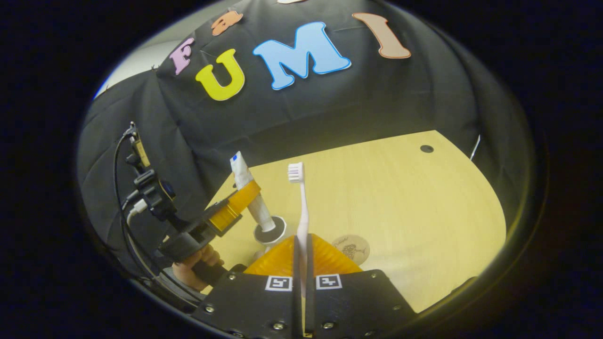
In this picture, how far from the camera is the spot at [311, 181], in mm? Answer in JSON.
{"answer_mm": 526}

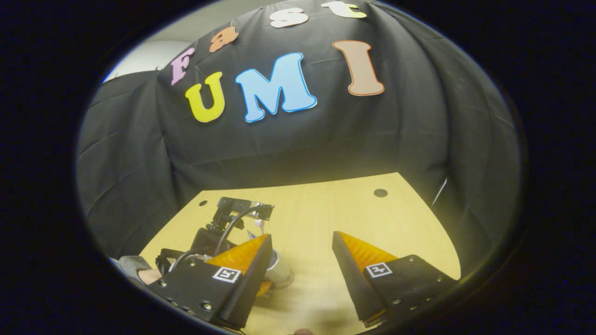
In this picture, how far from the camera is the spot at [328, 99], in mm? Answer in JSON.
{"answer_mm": 489}

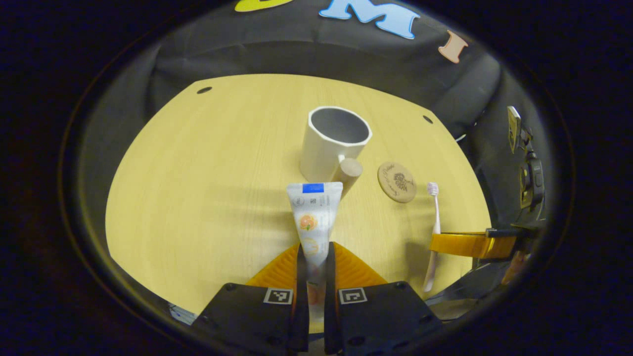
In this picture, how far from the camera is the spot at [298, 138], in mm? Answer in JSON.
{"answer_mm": 279}

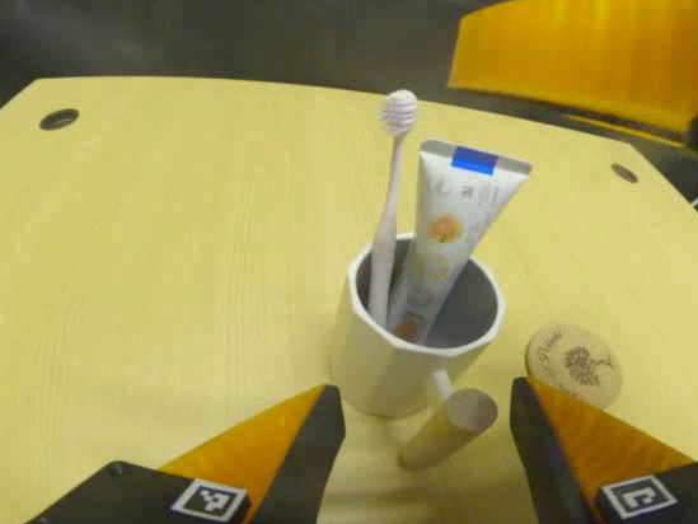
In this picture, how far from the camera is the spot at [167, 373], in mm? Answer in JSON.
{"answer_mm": 253}

